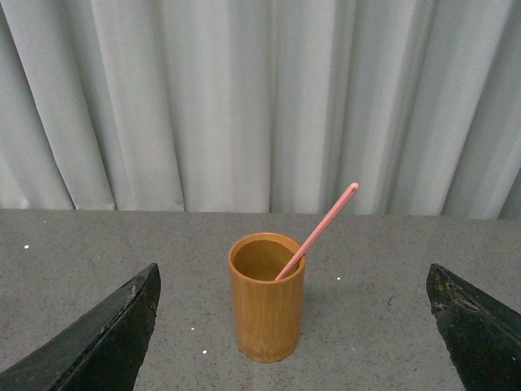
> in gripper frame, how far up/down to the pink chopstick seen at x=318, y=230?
down by 119 millimeters
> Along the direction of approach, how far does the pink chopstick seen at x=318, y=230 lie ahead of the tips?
approximately 188 millimeters
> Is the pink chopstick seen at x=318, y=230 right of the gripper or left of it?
right
